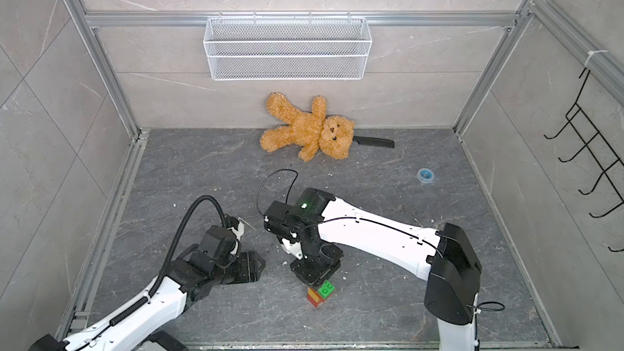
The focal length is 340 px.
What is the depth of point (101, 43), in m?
1.002
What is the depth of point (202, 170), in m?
1.123
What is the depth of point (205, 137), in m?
1.213
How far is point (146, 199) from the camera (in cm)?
104.9
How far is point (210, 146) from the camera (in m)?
1.191
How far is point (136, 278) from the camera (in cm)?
89.5
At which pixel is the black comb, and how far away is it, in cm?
(388, 143), 119.9 cm
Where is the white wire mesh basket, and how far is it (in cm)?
(346, 50), 90.8 cm
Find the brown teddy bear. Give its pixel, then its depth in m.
(315, 133), 1.136 m
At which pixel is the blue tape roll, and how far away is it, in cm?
(425, 175), 110.1 cm
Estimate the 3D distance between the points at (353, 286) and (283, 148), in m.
0.494
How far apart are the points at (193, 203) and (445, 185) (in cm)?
80.6
